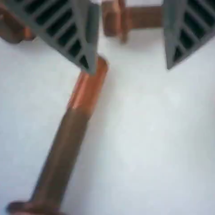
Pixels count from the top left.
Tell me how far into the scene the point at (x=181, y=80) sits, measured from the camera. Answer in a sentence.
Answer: In this image, the depth of the point at (x=181, y=80) is roughly 16.7cm.
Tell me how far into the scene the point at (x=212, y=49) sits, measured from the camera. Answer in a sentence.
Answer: In this image, the depth of the point at (x=212, y=49) is roughly 15.7cm.
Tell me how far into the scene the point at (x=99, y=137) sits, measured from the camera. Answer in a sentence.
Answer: In this image, the depth of the point at (x=99, y=137) is roughly 19.0cm.
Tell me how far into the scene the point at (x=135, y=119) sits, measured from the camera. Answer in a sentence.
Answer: In this image, the depth of the point at (x=135, y=119) is roughly 18.3cm.
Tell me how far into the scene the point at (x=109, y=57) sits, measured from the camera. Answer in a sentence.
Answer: In this image, the depth of the point at (x=109, y=57) is roughly 15.2cm.
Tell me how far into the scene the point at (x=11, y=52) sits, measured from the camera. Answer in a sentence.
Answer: In this image, the depth of the point at (x=11, y=52) is roughly 14.2cm.
